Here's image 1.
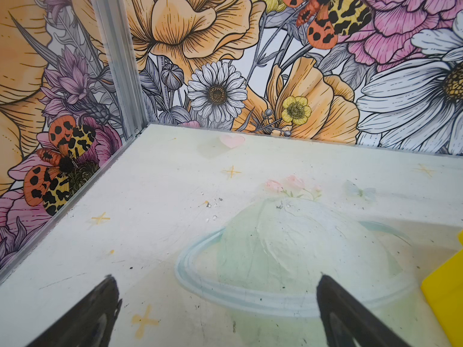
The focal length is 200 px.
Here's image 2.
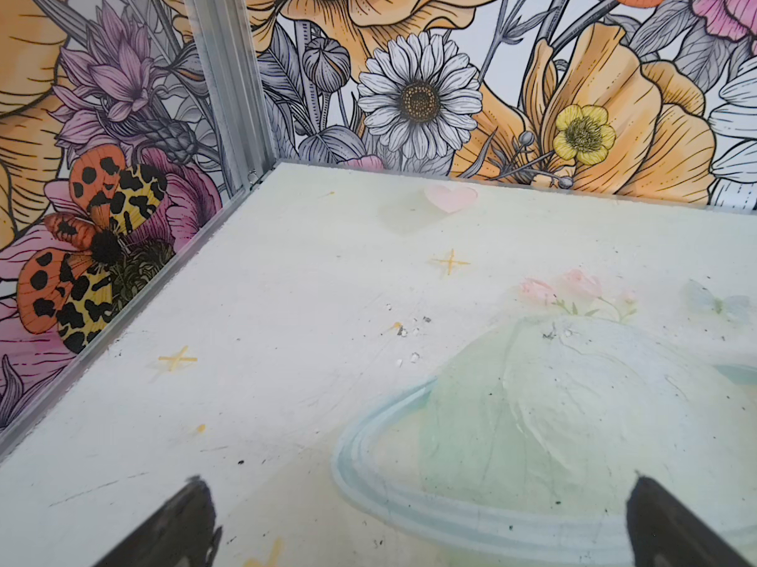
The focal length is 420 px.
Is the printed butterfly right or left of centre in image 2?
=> left
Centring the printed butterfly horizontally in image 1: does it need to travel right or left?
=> right
